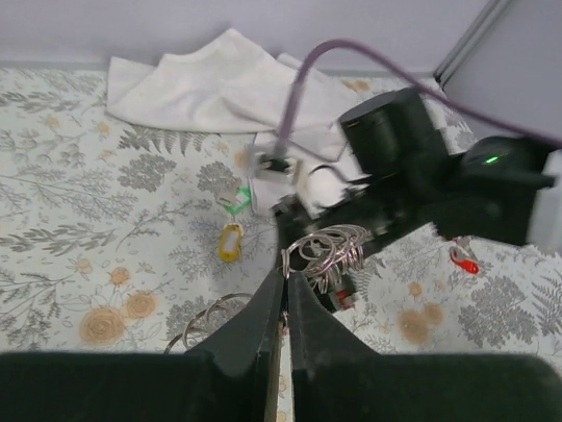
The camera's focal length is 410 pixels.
depth of the green-headed key at (x=244, y=196)
In millimeters, please.
I'd say 538 millimetres.

depth of the yellow-headed key at (x=230, y=243)
In millimeters, please.
I'd say 490 millimetres.

depth of the point at (x=208, y=100)
In millimeters, please.
I'd say 585 millimetres.

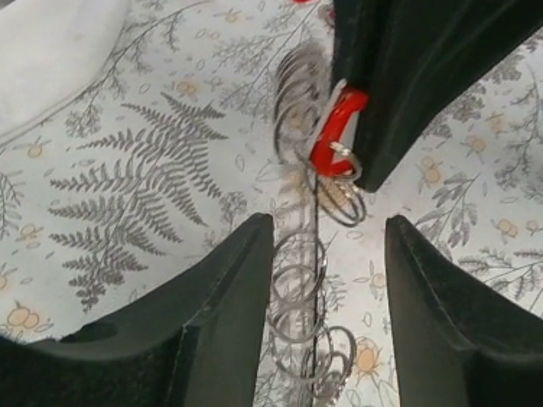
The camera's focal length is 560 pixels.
depth of the red key at (x=340, y=130)
In millimeters, please.
I'd say 129 millimetres.

depth of the point at (x=162, y=94)
In millimeters, please.
I'd say 408 millimetres.

depth of the point at (x=402, y=95)
In millimeters, please.
I'd say 125 millimetres.

